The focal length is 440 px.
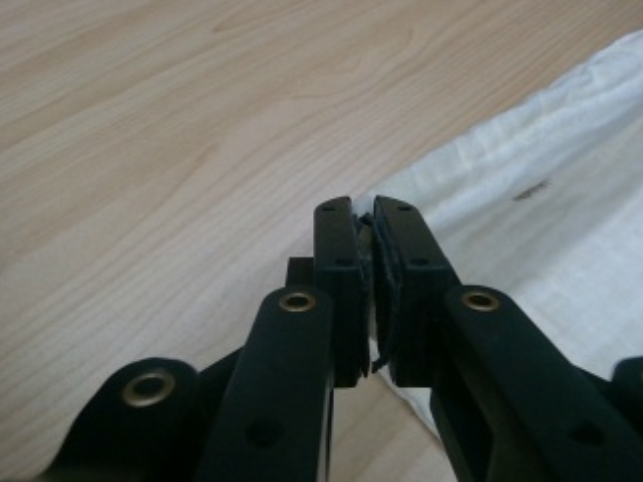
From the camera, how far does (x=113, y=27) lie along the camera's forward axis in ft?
0.750

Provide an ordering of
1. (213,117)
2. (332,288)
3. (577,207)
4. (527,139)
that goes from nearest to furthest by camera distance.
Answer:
1. (332,288)
2. (527,139)
3. (577,207)
4. (213,117)

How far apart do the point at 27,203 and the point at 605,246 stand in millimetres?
239

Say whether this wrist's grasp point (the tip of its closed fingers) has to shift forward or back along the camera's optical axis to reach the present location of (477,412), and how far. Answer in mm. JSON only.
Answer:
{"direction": "back", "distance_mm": 43}

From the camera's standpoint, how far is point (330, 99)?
0.207 m

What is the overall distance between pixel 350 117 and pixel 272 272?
0.084 meters

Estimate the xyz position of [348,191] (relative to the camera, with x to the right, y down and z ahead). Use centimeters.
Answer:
(1.2, -2.1, 18.5)

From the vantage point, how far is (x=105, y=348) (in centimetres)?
15.7

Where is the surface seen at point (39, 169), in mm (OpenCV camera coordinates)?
(-122, -31, 190)

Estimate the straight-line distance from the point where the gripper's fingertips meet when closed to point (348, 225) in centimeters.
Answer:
1.5

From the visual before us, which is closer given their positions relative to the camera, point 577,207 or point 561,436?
point 561,436

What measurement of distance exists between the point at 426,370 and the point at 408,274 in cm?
1.9

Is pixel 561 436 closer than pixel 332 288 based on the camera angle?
Yes

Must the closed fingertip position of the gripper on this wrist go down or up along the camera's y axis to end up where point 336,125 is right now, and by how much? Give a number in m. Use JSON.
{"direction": "up", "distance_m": 0.055}

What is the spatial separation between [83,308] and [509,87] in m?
0.213

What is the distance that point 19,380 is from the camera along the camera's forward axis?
153 millimetres

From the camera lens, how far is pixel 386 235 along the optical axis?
0.318ft

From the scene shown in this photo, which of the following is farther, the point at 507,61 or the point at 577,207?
the point at 507,61

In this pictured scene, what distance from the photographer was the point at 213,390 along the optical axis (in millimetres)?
65

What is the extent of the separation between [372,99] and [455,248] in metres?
0.083

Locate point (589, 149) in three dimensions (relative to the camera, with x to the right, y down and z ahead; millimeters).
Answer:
(121, -41, 194)

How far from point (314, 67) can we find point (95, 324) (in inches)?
5.98

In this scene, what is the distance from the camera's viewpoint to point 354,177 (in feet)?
0.619

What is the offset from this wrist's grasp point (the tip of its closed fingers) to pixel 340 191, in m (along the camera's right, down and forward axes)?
(-0.004, -0.023, 0.074)

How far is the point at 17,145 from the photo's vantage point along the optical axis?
0.196 meters

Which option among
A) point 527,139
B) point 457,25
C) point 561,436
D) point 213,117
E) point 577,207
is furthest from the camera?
point 457,25

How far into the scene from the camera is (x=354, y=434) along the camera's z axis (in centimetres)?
14.5
